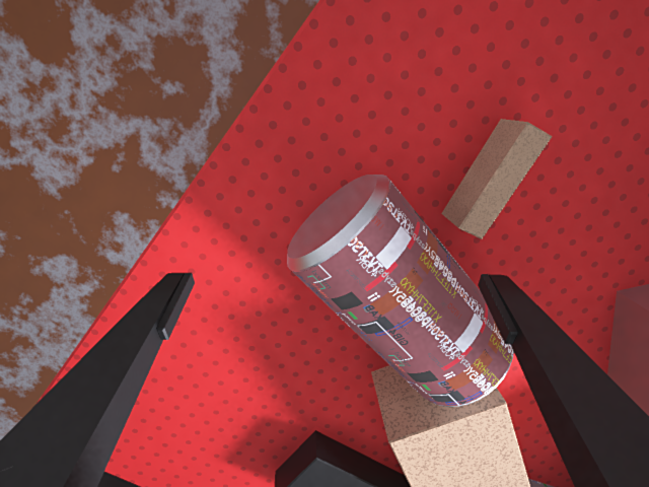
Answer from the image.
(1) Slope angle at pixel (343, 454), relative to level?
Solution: 90°
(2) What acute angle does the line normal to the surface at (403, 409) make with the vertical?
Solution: 90°
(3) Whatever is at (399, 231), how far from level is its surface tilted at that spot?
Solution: 40°
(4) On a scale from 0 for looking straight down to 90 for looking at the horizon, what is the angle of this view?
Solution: 22°
